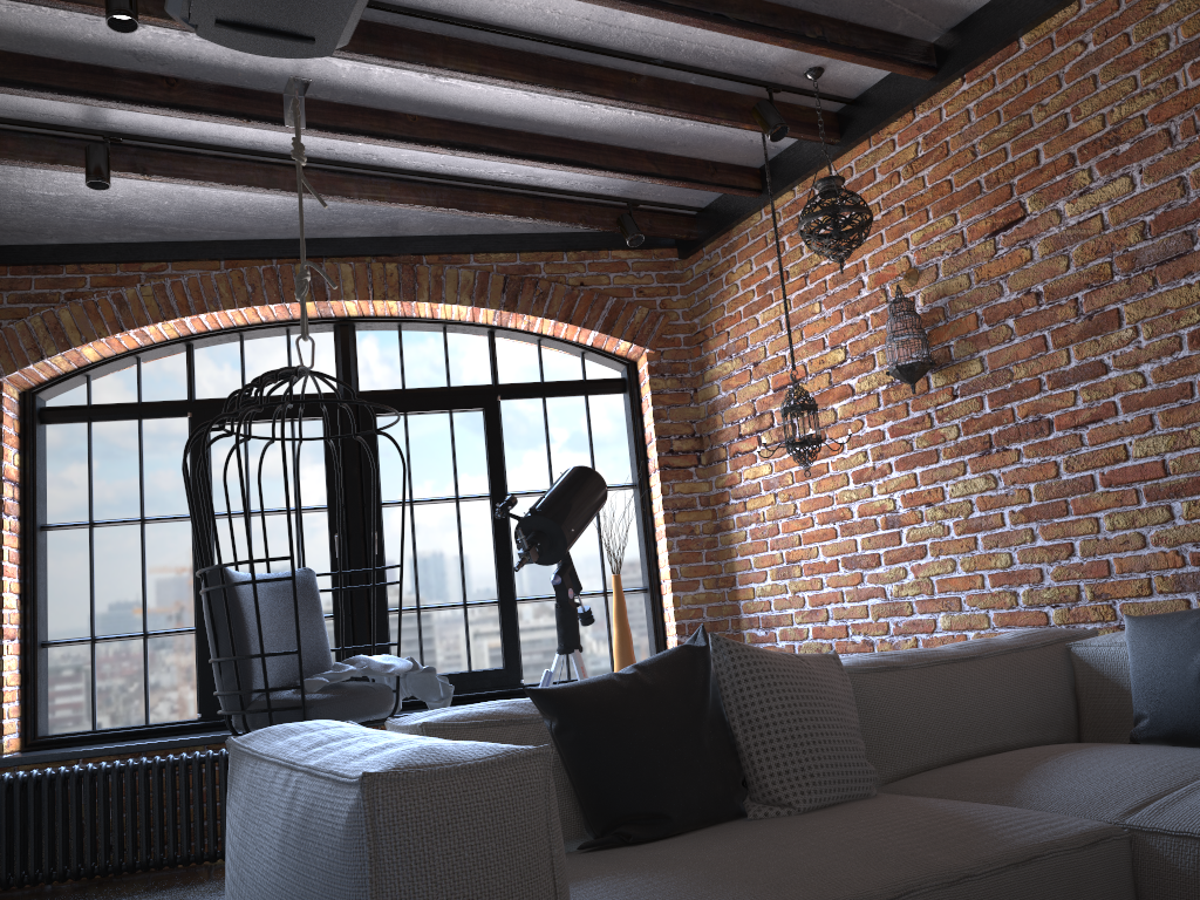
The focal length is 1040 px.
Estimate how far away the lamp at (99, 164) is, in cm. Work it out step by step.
Edge pixels: (98, 140), (98, 190)
Actual span: about 17.7 cm
Span in the image = 190 - 140 = 50 px
Distance = focal length * actual span / span in the image = 1040 * 17.7 / 50 = 368.2 cm
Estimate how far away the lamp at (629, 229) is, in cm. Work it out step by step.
Edge pixels: (629, 203), (635, 249)
Actual span: about 21.0 cm
Span in the image = sqrt((635 - 629)^2 + (249 - 203)^2) = 46 px
Distance = focal length * actual span / span in the image = 1040 * 21.0 / 46 = 474.8 cm
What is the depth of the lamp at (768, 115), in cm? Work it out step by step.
Edge pixels: (760, 99), (779, 141)
Actual span: about 16.9 cm
Span in the image = sqrt((779 - 760)^2 + (141 - 99)^2) = 46 px
Distance = focal length * actual span / span in the image = 1040 * 16.9 / 46 = 382.1 cm
